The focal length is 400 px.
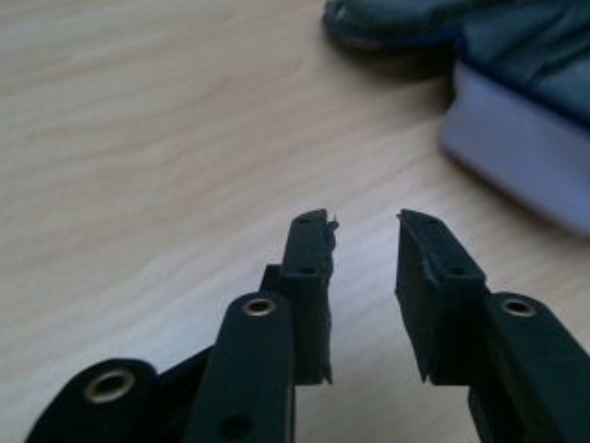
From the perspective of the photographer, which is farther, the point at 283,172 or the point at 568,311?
the point at 283,172

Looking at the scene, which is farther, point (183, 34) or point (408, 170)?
point (183, 34)

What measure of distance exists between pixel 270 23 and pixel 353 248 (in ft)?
0.555

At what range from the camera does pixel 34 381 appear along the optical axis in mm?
132

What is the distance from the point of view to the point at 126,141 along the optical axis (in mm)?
194

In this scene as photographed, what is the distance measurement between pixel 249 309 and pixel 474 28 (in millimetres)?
179

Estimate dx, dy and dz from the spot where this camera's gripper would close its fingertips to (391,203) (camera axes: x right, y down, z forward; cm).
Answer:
(2.2, -1.5, 5.2)

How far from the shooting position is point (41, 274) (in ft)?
0.506

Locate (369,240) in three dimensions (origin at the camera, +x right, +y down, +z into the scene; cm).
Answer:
(2.9, 0.8, 15.5)

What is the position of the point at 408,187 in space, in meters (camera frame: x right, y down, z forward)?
(0.049, -0.015, 0.169)

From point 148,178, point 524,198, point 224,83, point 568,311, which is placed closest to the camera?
point 568,311

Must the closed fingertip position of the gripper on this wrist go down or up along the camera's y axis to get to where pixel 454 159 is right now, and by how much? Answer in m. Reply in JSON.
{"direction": "up", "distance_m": 0.036}

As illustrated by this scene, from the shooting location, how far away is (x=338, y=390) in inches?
4.88

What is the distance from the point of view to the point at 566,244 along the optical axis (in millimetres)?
148

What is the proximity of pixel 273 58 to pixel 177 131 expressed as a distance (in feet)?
0.240

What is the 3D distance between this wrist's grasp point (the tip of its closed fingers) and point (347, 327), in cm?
3.7

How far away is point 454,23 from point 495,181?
0.264ft

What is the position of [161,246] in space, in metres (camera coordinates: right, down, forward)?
(-0.051, 0.010, 0.158)

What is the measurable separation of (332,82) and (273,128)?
46 mm

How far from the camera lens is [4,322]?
0.144 m

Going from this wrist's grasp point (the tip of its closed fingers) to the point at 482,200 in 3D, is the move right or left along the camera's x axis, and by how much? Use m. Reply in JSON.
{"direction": "right", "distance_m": 0.061}

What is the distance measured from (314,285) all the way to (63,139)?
17.3cm

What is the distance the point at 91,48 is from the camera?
0.241 m

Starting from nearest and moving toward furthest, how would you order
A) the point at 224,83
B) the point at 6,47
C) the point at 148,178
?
the point at 148,178 → the point at 224,83 → the point at 6,47

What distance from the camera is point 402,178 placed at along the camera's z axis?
172 millimetres

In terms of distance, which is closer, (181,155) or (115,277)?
(115,277)

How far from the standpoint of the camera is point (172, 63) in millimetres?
229
